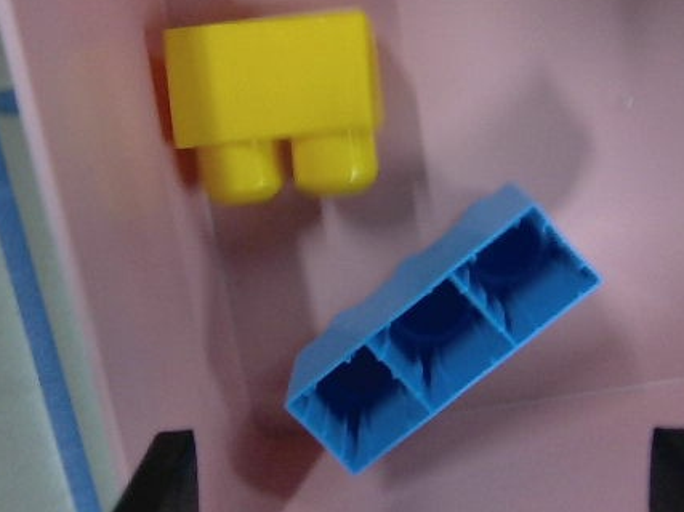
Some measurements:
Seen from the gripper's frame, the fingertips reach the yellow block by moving five centimetres left, eight centimetres up and ten centimetres forward.
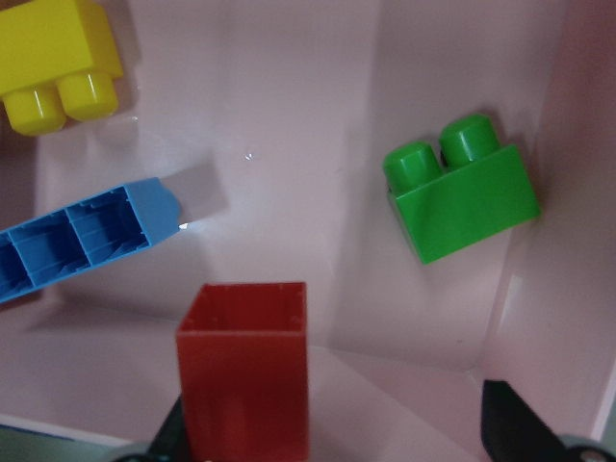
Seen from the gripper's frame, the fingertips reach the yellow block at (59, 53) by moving fourteen centimetres left, fourteen centimetres up and seven centimetres forward.
